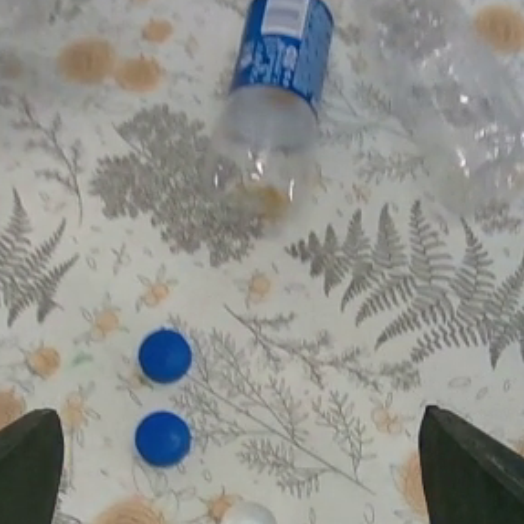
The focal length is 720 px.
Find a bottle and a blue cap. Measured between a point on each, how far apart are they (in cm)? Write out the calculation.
Bottle: pixel (260, 161), depth ≈ 46.2 cm
Blue cap: pixel (163, 440), depth ≈ 39.2 cm
Difference in the image plane ≈ 17.8 cm
Depth difference = 46.2 − 39.2 = 7.0 cm
Total distance = √(difference in the image plane² + depth difference²) = √(17.8² + 7.0²) = 19.1 cm
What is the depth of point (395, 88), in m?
0.478
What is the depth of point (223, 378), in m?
0.415
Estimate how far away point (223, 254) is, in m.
0.442
